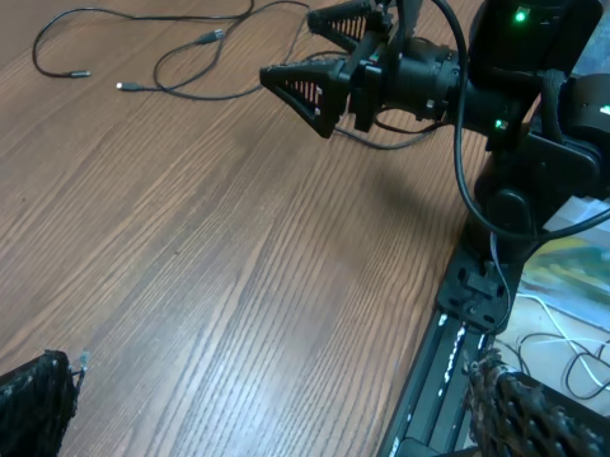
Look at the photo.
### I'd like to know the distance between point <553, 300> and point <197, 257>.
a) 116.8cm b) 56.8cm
a

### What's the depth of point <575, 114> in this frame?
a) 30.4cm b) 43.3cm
a

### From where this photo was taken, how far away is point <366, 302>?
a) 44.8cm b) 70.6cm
a

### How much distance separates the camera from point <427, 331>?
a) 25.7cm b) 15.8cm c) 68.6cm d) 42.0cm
d

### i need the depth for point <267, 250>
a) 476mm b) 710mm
a

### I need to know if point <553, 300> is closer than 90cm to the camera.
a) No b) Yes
a

